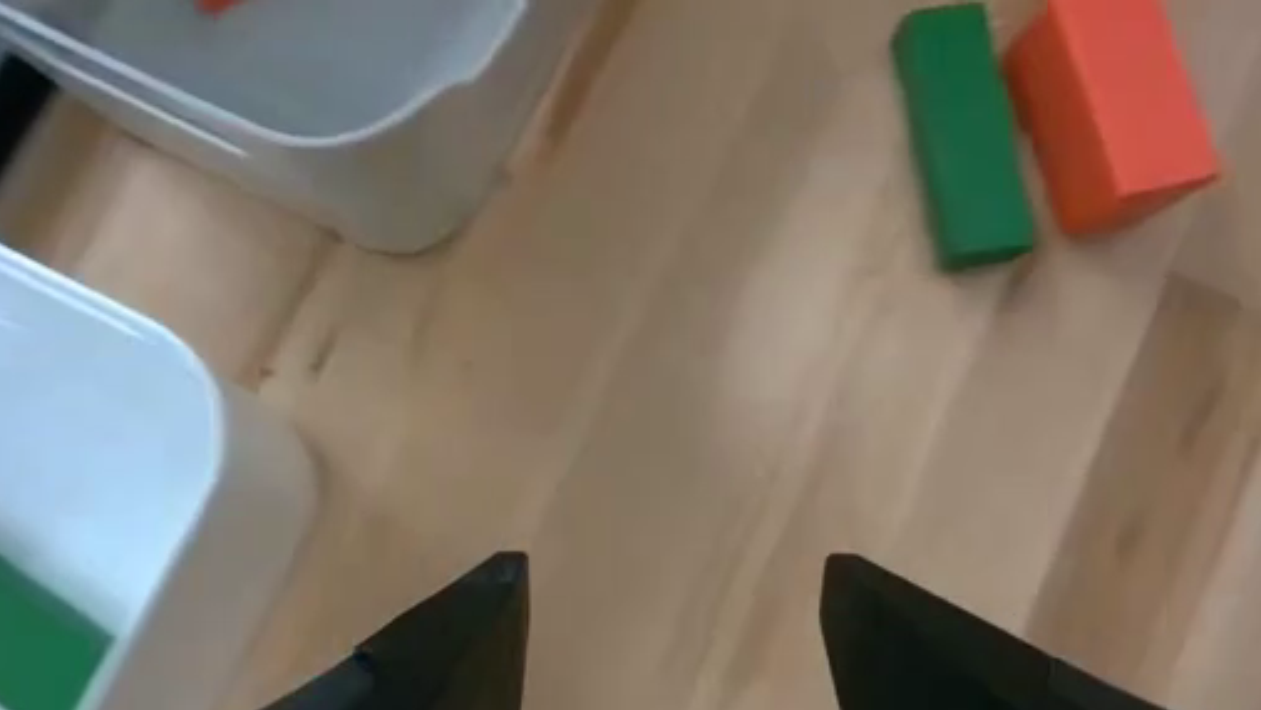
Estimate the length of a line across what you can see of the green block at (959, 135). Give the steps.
Physical span ≈ 2.8 cm
Opposite edges: (915, 145), (1014, 124)
Span in the image = √((1014 - 915)² + (145 - 124)²) = 101 px
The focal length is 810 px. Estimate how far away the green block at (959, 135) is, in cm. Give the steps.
Distance from the camera = focal length · physical span / span in the image = 810 · 2.8 / 101 = 22.5 cm
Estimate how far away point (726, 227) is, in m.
0.229
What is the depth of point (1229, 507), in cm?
22.4
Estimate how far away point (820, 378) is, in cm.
22.4
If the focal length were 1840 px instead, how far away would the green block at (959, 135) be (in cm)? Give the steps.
Distance from the camera = focal length · physical span / span in the image = 1840 · 2.8 / 101 = 51.0 cm
